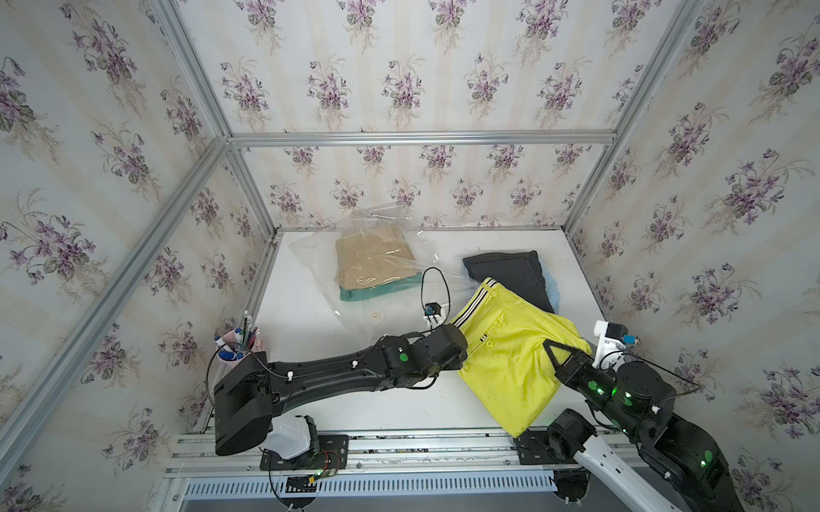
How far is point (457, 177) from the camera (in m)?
1.113
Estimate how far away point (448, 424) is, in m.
0.789
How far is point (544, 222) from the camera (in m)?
1.279
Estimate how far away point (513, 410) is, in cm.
66.4
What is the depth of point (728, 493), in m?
0.436
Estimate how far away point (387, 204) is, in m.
1.188
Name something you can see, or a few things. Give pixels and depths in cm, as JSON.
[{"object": "beige folded trousers", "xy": [375, 255], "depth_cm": 100.3}]
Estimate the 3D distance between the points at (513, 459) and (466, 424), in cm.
12.6
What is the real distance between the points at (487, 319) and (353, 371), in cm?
37.2
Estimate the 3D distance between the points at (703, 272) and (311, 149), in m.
1.116
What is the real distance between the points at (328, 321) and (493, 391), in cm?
53.4
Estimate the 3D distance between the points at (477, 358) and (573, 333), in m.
0.215
